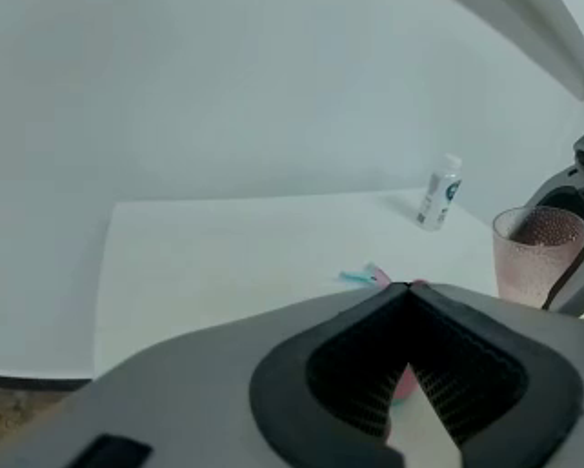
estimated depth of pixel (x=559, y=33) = 0.526 m
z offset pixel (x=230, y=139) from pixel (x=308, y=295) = 0.131 m
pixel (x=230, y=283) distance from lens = 0.414 m
